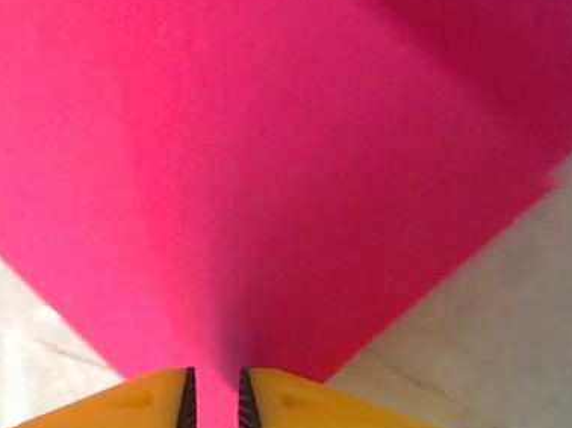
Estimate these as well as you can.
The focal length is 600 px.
<question>Where is the paper near (273,58) left-right relative to the gripper fingers, and how far in cm?</question>
<answer>It's 0.7 cm to the right.</answer>
<question>how far do I still have to push forward to be even with the paper near (273,58)
Report lengths in cm.</question>
<answer>Close to 1.3 cm.</answer>
